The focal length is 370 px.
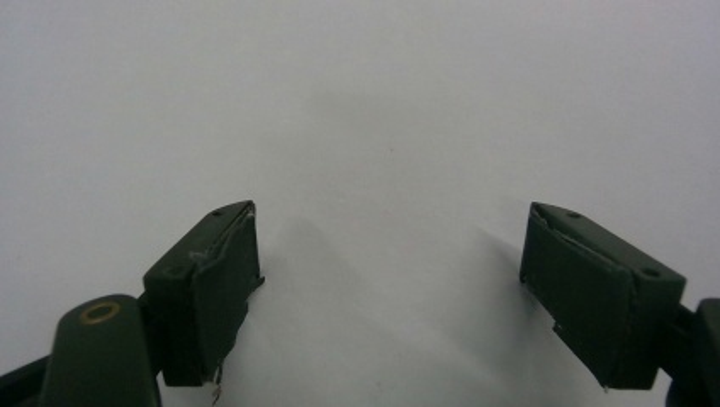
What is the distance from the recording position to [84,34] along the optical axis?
0.153 m

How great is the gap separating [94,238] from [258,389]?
2.66 inches

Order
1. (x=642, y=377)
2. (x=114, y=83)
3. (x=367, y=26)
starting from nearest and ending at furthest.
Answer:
(x=642, y=377), (x=114, y=83), (x=367, y=26)

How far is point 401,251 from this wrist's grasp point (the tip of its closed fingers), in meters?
0.009

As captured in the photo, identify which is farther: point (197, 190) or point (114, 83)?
point (114, 83)

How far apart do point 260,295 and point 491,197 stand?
0.078m

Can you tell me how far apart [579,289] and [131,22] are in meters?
0.190

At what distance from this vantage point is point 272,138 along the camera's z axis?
0.425 feet

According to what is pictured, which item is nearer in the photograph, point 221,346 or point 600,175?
point 221,346

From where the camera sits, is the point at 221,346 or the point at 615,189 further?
the point at 615,189

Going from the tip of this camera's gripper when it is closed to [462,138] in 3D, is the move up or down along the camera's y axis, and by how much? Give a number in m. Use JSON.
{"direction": "up", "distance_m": 0.030}

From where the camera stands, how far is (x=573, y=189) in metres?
0.123

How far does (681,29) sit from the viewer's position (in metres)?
0.166

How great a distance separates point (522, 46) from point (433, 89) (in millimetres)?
49

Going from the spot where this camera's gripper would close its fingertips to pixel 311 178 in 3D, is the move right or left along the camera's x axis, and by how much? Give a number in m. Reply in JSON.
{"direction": "left", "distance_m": 0.025}

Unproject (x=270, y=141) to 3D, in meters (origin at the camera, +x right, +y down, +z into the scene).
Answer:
(-0.031, -0.021, 0.129)

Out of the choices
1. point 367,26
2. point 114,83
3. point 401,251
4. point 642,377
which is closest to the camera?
point 642,377

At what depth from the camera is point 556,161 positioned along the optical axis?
12.8 centimetres

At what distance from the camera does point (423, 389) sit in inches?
3.69

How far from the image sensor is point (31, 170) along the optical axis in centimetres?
12.0

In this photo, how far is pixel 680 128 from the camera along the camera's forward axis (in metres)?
0.137

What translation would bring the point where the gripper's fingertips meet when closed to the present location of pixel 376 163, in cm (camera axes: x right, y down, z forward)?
(-0.3, -2.0, 1.3)

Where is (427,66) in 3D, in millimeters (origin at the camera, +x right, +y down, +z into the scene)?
(27, -55, 149)

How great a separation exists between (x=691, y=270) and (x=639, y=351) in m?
0.071

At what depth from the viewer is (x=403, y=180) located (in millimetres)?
123

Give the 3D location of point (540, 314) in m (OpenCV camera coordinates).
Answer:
(0.051, 0.031, 0.103)

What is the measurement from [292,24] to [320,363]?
137mm
